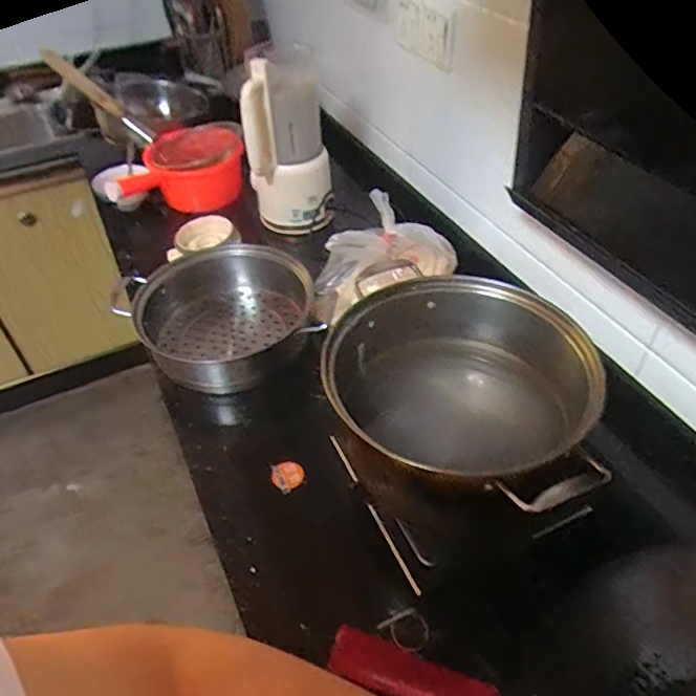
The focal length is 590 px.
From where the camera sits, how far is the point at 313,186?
1.089 metres

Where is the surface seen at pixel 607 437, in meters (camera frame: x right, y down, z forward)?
(0.353, 0.122, 0.802)

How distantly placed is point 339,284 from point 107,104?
26.76 inches

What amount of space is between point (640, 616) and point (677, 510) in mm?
297

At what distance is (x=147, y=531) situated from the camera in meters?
1.597

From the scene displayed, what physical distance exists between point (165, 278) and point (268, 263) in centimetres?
17.1

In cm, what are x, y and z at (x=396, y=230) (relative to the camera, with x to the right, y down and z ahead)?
(7.8, -18.8, 93.7)

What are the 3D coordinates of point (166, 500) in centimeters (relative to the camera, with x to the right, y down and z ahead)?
(-50.0, 42.0, 162.2)

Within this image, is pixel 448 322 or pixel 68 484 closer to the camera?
pixel 448 322

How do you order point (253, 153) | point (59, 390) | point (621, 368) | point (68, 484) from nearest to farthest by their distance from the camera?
point (621, 368)
point (253, 153)
point (68, 484)
point (59, 390)

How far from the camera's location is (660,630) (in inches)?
19.81

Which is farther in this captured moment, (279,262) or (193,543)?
(193,543)

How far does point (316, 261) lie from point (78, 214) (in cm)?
74.9

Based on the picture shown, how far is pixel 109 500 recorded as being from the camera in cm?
161.5

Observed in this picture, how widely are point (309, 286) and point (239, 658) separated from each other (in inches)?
25.53

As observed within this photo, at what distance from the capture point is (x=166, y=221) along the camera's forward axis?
1.350m

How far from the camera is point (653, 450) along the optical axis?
0.778 metres

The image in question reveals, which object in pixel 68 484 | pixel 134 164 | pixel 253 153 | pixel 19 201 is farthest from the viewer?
pixel 68 484

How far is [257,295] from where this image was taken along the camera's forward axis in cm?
100.4

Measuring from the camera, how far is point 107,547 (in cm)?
158.5

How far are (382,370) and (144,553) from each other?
1168 millimetres

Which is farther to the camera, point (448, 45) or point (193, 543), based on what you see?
point (193, 543)

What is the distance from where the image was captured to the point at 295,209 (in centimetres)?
110.0
